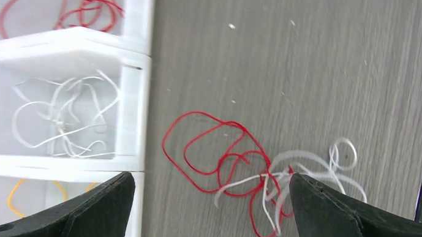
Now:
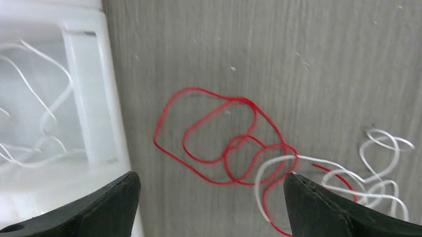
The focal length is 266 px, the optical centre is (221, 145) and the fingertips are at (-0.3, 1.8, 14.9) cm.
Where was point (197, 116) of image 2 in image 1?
[200, 134]
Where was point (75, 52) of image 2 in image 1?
[125, 78]
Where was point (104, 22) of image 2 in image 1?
[149, 63]
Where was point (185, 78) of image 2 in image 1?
[198, 106]
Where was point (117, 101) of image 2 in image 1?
[145, 114]
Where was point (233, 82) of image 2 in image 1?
[232, 112]
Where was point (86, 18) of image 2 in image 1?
[138, 58]
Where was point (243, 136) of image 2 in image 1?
[235, 155]
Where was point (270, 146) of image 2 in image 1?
[256, 164]
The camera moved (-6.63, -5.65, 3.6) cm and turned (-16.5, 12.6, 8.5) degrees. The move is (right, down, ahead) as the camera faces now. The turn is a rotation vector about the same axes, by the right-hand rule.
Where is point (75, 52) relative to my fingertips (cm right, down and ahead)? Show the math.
In image 1: (125, 78)
Lens distortion: small
With the camera's turn undone = (125, 78) rotated by (16.5, -12.6, -8.5) degrees = (15, -3)
Parallax in x = 15 - 75 = -60 px
Pixels from centre = 15 - 221 = -206 px
Depth = (focal length * move right - pixels from centre * move ahead) / parallax = (266 * (-6.63) - (-206) * 3.6) / (-60) = (-1763.58 - (-741.6)) / (-60) = -1021.98 / (-60) = 17.0 cm
Right of the camera: about -9.5 cm
Down from the camera: about -6.0 cm
From the fingertips = (right, down, depth) - fingertips = (-9.5, -6.0, 17.0) - (-0.3, 1.8, 14.9) = (-9.2, -7.8, 2.1) cm
Between the fingers? no
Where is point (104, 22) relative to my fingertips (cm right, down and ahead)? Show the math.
In image 1: (149, 63)
Lens distortion: small
With the camera's turn undone = (149, 63) rotated by (16.5, -12.6, -8.5) degrees = (42, -26)
Parallax in x = 42 - 104 = -62 px
Pixels from centre = 42 - 221 = -179 px
Depth = (focal length * move right - pixels from centre * move ahead) / parallax = (266 * (-6.63) - (-179) * 3.6) / (-62) = (-1763.58 - (-644.4)) / (-62) = -1119.18 / (-62) = 18.1 cm
Right of the camera = (x - centre x) * depth / focal length = (104 - 221) * 18.1 / 266 = -8.0 cm
Down from the camera = (y - centre y) * depth / focal length = (22 - 145) * 18.1 / 266 = -8.4 cm
From the fingertips = (right, down, depth) - fingertips = (-8.0, -8.4, 18.1) - (-0.3, 1.8, 14.9) = (-7.7, -10.2, 3.2) cm
Between the fingers? no
